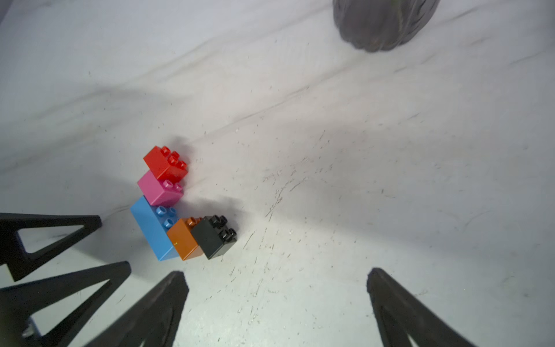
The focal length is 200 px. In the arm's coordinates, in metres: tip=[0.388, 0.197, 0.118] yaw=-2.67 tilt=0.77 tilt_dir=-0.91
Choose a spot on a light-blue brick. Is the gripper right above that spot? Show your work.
Light-blue brick: at (155, 218)
Spot straight below the gripper: (294, 257)
Offset right in the image ≈ -0.133 m
Offset up in the image ≈ 0.032 m
Image right, in the arm's axes = (cos(yaw), sin(yaw)) = (cos(-2.67), sin(-2.67)) = (-0.891, -0.454)
Image up, in the arm's axes = (-sin(yaw), cos(yaw)) = (0.454, -0.891)
Move = offset right * image right + offset up * image up = -0.133 * (-0.891, -0.454) + 0.032 * (0.454, -0.891) = (0.133, 0.032) m
Goal = tip + move = (0.388, 0.197) + (0.133, 0.032) = (0.521, 0.229) m
Distance to move = sqrt(0.133^2 + 0.032^2) = 0.137 m
Lined up (within 0.02 m)? 0.137 >= 0.02, so no
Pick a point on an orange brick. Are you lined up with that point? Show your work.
Orange brick: at (188, 248)
Spot straight below the gripper: (294, 257)
Offset right in the image ≈ -0.094 m
Offset up in the image ≈ 0.007 m
Image right, in the arm's axes = (cos(yaw), sin(yaw)) = (cos(-2.67), sin(-2.67)) = (-0.891, -0.454)
Image up, in the arm's axes = (-sin(yaw), cos(yaw)) = (0.454, -0.891)
Move = offset right * image right + offset up * image up = -0.094 * (-0.891, -0.454) + 0.007 * (0.454, -0.891) = (0.087, 0.036) m
Goal = tip + move = (0.388, 0.197) + (0.087, 0.036) = (0.475, 0.233) m
Distance to move = sqrt(0.087^2 + 0.036^2) = 0.094 m
Lined up (within 0.02 m)? 0.094 >= 0.02, so no
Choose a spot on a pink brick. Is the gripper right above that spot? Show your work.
Pink brick: at (162, 193)
Spot straight below the gripper: (294, 257)
Offset right in the image ≈ -0.129 m
Offset up in the image ≈ 0.056 m
Image right, in the arm's axes = (cos(yaw), sin(yaw)) = (cos(-2.67), sin(-2.67)) = (-0.891, -0.454)
Image up, in the arm's axes = (-sin(yaw), cos(yaw)) = (0.454, -0.891)
Move = offset right * image right + offset up * image up = -0.129 * (-0.891, -0.454) + 0.056 * (0.454, -0.891) = (0.140, 0.009) m
Goal = tip + move = (0.388, 0.197) + (0.140, 0.009) = (0.528, 0.206) m
Distance to move = sqrt(0.140^2 + 0.009^2) = 0.140 m
Lined up (within 0.02 m)? 0.140 >= 0.02, so no
